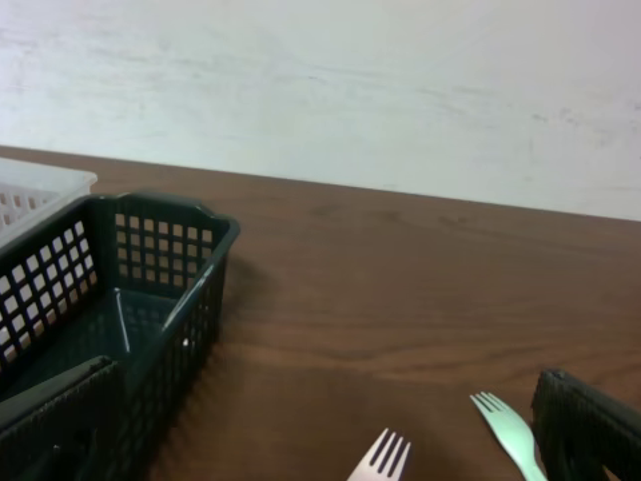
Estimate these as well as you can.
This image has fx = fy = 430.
camera proximity the point at [182, 120] vs the point at [134, 279]: the point at [134, 279]
depth reading for the black basket at [156, 267]: 35.5 cm
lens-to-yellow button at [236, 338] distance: no yellow button in view
which farther the point at [322, 310] vs the point at [257, 440]: the point at [322, 310]
